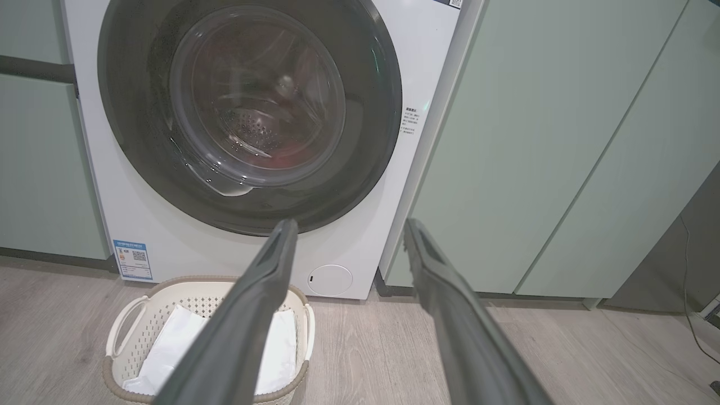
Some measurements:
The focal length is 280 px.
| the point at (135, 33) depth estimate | 0.392 metres |
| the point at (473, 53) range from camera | 0.484 metres |
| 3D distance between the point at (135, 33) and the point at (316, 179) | 0.356 metres |
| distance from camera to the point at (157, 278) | 0.647 metres |
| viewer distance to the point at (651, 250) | 0.832 metres |
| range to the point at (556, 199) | 0.674 metres |
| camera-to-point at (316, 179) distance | 0.540 metres |
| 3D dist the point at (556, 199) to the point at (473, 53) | 0.432 metres |
